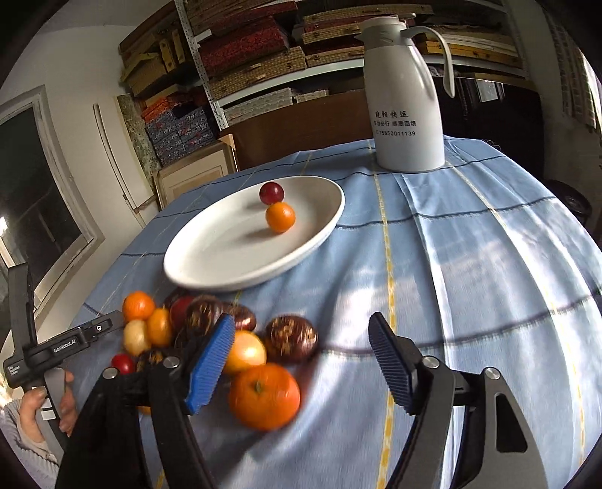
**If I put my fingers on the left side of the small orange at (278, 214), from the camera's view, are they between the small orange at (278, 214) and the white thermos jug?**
no

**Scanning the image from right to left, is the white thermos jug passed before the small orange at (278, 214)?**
yes

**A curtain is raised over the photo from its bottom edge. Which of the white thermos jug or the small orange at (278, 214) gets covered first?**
the small orange

